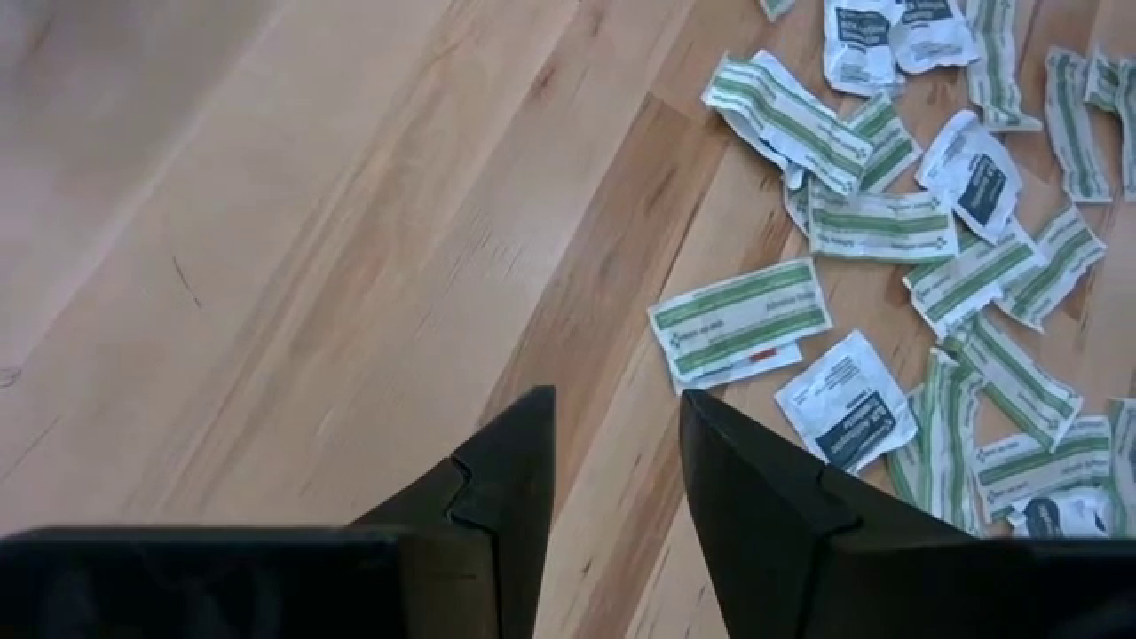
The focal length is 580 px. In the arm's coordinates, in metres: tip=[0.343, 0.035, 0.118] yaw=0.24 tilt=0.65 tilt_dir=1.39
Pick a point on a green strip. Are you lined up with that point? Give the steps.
Green strip: at (771, 283)
Going straight down, the gripper lands at: (511, 445)
Offset right in the picture ≈ 0.112 m
Offset up in the picture ≈ 0.069 m
Picture right, in the arm's axes = (cos(yaw), sin(yaw)) = (cos(0.24), sin(0.24)) = (0.971, 0.238)
Picture up, in the arm's axes = (-sin(yaw), cos(yaw)) = (-0.238, 0.971)
Move = offset right × picture right + offset up × picture up = 0.112 × (0.971, 0.238) + 0.069 × (-0.238, 0.971) = (0.092, 0.094) m
New position = tip + move = (0.343, 0.035) + (0.092, 0.094) = (0.435, 0.129) m
Length of the move = √(0.092² + 0.094²) = 0.132 m
Lined up (within 0.02 m)? 0.132 ≥ 0.02, so no
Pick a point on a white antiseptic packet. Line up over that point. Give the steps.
White antiseptic packet: at (842, 402)
Going straight down, the gripper lands at: (511, 445)
Offset right in the picture ≈ 0.147 m
Offset up in the picture ≈ 0.019 m
Picture right, in the arm's axes = (cos(yaw), sin(yaw)) = (cos(0.24), sin(0.24)) = (0.971, 0.238)
Picture up, in the arm's axes = (-sin(yaw), cos(yaw)) = (-0.238, 0.971)
Move = offset right × picture right + offset up × picture up = 0.147 × (0.971, 0.238) + 0.019 × (-0.238, 0.971) = (0.138, 0.053) m
New position = tip + move = (0.343, 0.035) + (0.138, 0.053) = (0.481, 0.088) m
Length of the move = √(0.138² + 0.053²) = 0.148 m
Lined up before the move (within 0.02 m)? 0.148 ≥ 0.02, so no
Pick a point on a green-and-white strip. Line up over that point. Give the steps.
Green-and-white strip: at (751, 313)
Going straight down, the gripper lands at: (511, 445)
Offset right in the picture ≈ 0.102 m
Offset up in the picture ≈ 0.055 m
Picture right, in the arm's axes = (cos(yaw), sin(yaw)) = (cos(0.24), sin(0.24)) = (0.971, 0.238)
Picture up, in the arm's axes = (-sin(yaw), cos(yaw)) = (-0.238, 0.971)
Move = offset right × picture right + offset up × picture up = 0.102 × (0.971, 0.238) + 0.055 × (-0.238, 0.971) = (0.086, 0.078) m
New position = tip + move = (0.343, 0.035) + (0.086, 0.078) = (0.429, 0.113) m
Length of the move = √(0.086² + 0.078²) = 0.116 m
Lined up before the move (within 0.02 m)? 0.116 ≥ 0.02, so no
